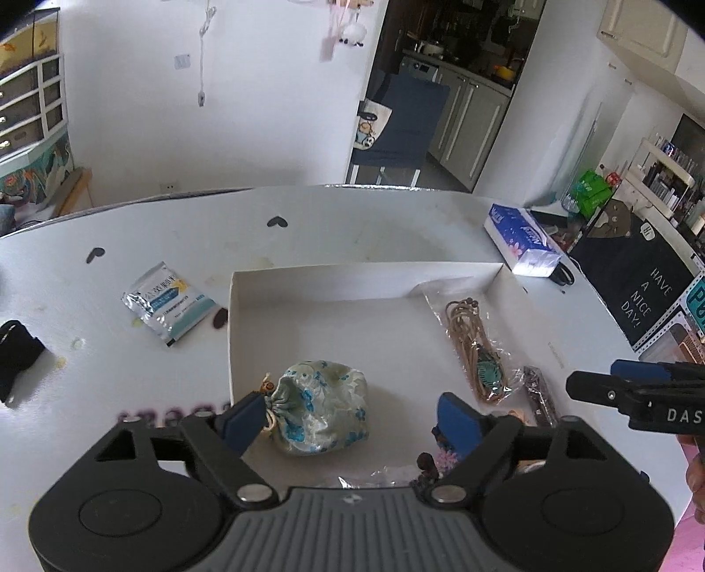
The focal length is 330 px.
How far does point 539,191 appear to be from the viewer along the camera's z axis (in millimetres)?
1570

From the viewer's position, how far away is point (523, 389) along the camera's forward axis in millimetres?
309

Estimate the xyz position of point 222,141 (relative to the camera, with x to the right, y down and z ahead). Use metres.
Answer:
(-0.482, -0.671, 1.024)

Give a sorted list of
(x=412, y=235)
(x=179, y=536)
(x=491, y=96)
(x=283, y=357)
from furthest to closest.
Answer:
1. (x=491, y=96)
2. (x=412, y=235)
3. (x=283, y=357)
4. (x=179, y=536)

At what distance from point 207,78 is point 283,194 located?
81.9 centimetres

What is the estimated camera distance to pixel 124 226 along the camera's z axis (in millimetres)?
364

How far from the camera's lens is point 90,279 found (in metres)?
0.301

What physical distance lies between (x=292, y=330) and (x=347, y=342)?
53mm

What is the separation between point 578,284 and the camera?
47.8cm

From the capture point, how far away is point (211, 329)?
298 millimetres

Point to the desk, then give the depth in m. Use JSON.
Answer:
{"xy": [353, 229], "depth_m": 0.436}

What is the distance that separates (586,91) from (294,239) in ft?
5.813

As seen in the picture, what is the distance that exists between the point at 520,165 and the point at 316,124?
120.8 centimetres

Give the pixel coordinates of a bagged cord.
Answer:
[474, 348]

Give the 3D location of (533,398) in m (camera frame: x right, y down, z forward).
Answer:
(0.182, 0.077, 0.288)

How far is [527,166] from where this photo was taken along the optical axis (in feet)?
4.977

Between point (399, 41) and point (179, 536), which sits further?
point (399, 41)

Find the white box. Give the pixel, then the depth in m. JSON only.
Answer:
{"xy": [366, 282], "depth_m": 0.335}

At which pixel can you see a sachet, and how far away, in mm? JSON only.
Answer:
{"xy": [170, 302], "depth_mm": 295}

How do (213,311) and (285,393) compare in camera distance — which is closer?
(285,393)

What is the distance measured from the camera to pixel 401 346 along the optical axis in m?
0.324
